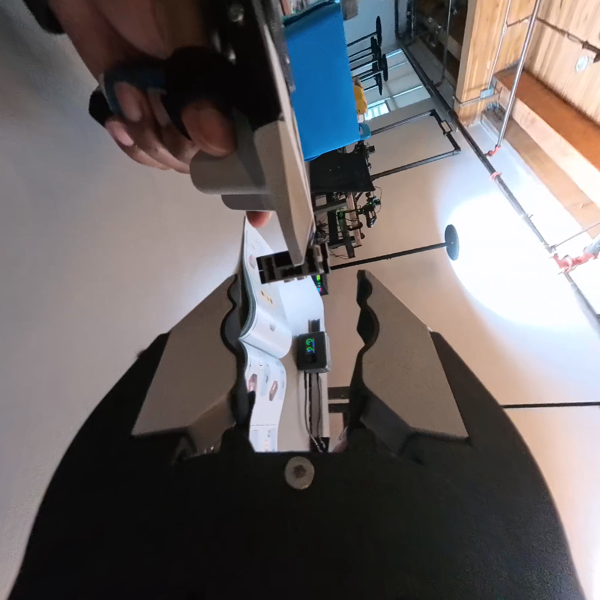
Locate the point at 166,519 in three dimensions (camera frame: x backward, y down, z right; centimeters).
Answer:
(-4.4, 3.8, -2.3)

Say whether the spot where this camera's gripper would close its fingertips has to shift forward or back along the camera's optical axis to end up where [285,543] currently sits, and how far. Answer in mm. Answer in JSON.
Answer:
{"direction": "back", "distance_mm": 111}

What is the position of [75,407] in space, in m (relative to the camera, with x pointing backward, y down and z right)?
(-0.138, 0.059, -0.123)

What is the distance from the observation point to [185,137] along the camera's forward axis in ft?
0.431

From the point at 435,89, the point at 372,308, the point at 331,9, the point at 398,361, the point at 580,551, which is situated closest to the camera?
the point at 398,361

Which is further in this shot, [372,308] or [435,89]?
[435,89]

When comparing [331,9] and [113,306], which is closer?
[113,306]

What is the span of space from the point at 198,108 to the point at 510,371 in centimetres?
301.1

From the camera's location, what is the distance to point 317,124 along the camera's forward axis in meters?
0.970

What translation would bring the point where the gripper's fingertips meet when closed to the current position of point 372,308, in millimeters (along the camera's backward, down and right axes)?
(48, 18, 32)

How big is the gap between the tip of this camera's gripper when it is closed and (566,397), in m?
3.023

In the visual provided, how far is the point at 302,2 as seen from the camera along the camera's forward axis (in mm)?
2339

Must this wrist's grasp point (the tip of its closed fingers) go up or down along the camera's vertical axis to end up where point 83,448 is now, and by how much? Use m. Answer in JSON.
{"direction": "down", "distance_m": 0.048}

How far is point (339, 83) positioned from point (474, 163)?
3872 mm

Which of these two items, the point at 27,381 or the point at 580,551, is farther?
the point at 580,551

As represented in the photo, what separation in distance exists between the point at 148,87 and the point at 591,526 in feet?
9.967

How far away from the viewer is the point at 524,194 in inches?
121.78

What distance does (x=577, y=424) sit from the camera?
1950 millimetres

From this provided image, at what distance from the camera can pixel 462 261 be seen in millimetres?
2964

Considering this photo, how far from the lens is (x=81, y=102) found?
0.558ft

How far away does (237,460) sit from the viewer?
52mm

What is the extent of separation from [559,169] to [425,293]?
2188 mm

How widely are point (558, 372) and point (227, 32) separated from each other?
3134 millimetres

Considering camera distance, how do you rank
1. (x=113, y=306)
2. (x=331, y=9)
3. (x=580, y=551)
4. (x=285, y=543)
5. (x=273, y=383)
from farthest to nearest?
(x=580, y=551)
(x=331, y=9)
(x=273, y=383)
(x=113, y=306)
(x=285, y=543)

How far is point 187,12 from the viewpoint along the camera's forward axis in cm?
11.0

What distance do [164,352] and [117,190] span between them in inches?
6.62

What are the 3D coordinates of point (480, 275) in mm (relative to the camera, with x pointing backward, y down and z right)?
(-2807, -277, 2016)
